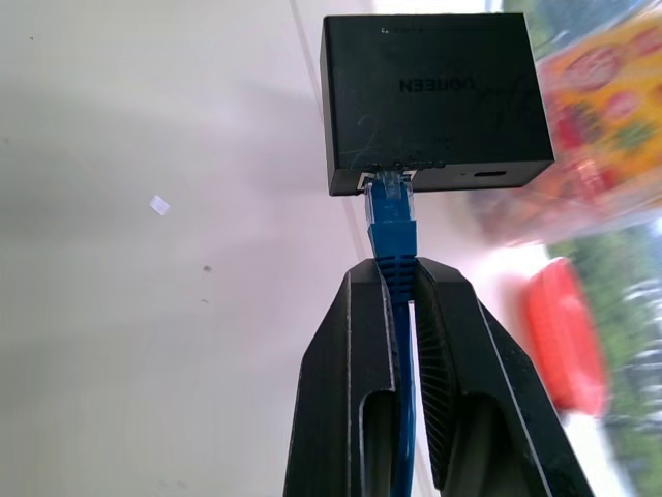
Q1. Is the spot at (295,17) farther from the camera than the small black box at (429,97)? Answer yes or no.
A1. yes

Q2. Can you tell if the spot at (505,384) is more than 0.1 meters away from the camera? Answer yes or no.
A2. no

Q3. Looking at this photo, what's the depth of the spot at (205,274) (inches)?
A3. 5.6 inches

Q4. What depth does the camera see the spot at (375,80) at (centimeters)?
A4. 9.8 centimeters

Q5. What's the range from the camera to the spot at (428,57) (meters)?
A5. 0.101 meters

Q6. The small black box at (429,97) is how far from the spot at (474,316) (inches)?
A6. 2.2 inches

